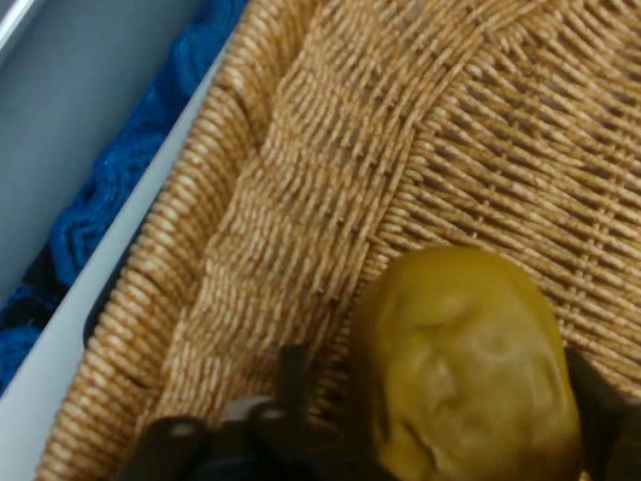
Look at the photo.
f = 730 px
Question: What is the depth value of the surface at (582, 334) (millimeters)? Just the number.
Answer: 210

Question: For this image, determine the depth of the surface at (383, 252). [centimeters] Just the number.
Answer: 21.6

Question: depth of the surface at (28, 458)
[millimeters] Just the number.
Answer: 222

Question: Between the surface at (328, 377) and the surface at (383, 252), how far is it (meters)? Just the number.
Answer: 0.040

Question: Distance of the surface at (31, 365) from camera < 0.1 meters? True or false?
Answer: False.

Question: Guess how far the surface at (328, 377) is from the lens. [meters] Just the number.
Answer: 0.209

